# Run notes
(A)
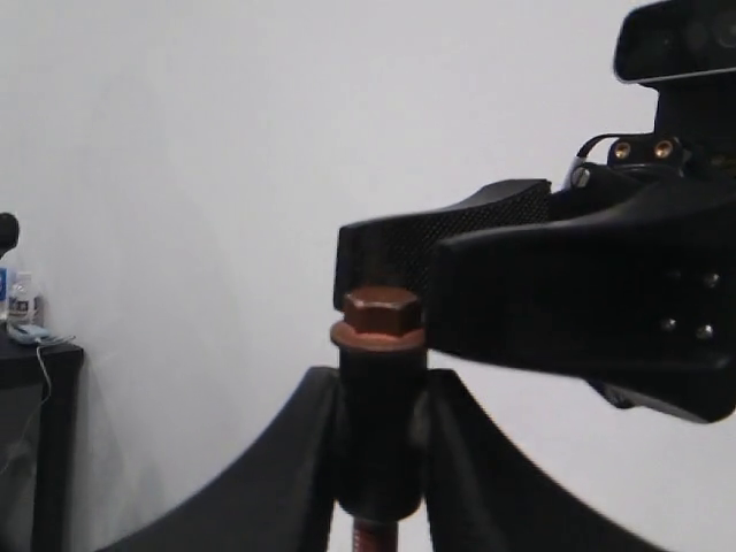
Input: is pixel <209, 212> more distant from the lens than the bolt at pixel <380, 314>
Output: Yes
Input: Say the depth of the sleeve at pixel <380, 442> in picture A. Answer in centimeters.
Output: About 10.2 cm
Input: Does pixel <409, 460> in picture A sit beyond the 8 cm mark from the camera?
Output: Yes
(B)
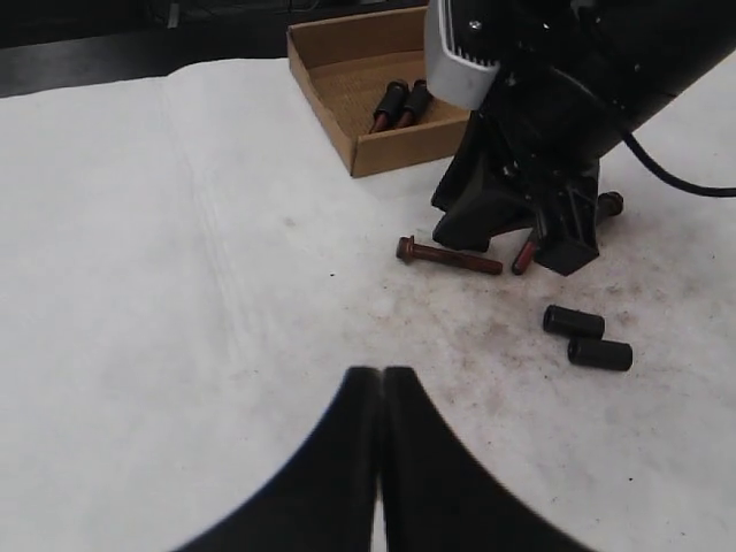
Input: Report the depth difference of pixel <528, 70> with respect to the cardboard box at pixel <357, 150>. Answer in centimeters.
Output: About -15.6 cm
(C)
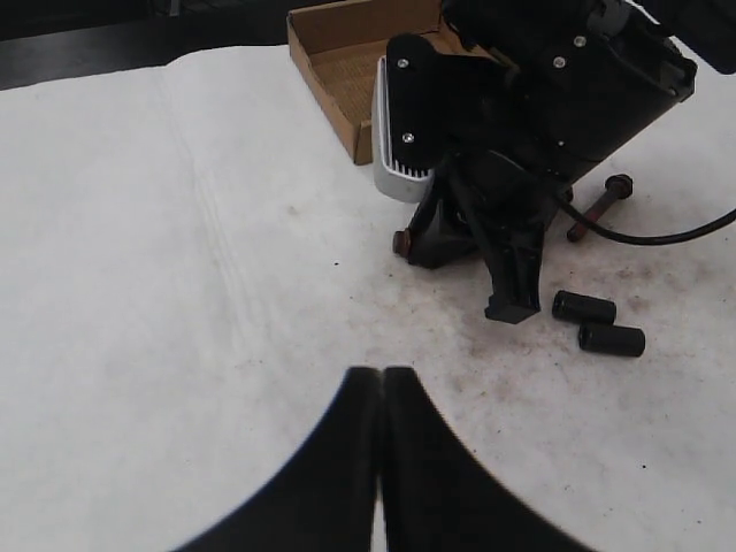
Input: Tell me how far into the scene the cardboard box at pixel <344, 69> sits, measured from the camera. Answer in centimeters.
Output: About 50.1 cm
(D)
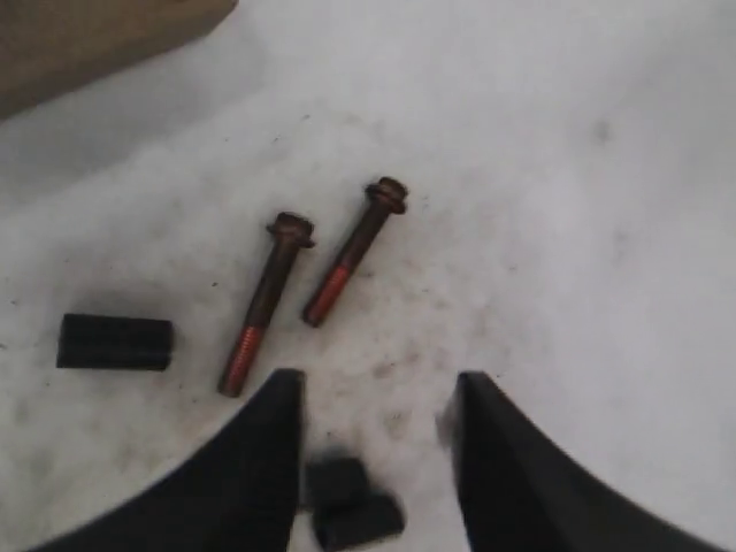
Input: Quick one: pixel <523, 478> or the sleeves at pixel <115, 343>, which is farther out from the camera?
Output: The sleeves at pixel <115, 343>
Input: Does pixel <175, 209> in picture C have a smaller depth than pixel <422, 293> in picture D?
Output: No
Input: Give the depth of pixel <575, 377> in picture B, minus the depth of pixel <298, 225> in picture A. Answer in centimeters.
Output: -41.2 cm
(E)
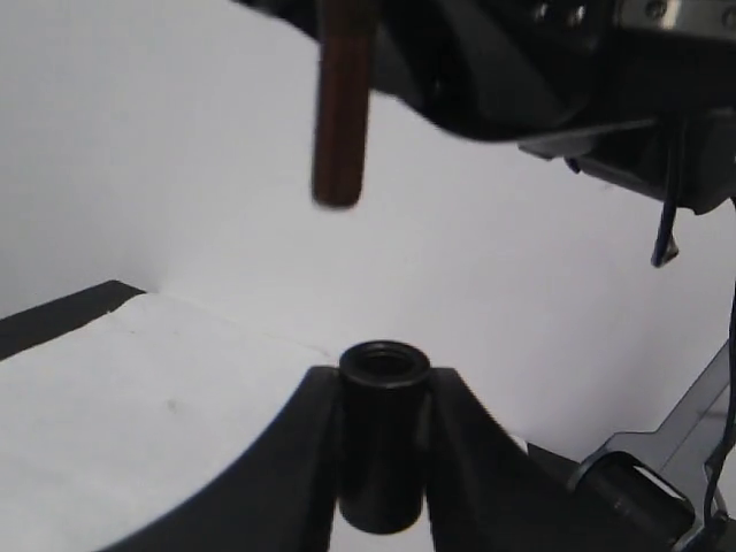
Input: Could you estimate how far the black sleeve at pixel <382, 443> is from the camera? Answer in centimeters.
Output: About 10.3 cm
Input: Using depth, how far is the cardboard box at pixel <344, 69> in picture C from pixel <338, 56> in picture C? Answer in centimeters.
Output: About 2.0 cm
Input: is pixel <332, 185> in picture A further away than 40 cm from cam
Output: Yes
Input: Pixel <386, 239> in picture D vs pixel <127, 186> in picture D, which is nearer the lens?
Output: Pixel <127, 186> in picture D
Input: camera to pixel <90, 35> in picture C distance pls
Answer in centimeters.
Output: About 50.4 cm
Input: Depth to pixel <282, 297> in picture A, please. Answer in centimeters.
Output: About 79.1 cm
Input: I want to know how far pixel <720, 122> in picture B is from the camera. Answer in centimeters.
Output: About 53.9 cm
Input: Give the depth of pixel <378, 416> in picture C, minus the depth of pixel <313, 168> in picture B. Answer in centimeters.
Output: -33.8 cm
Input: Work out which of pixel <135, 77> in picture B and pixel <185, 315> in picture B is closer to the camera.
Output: Pixel <185, 315> in picture B
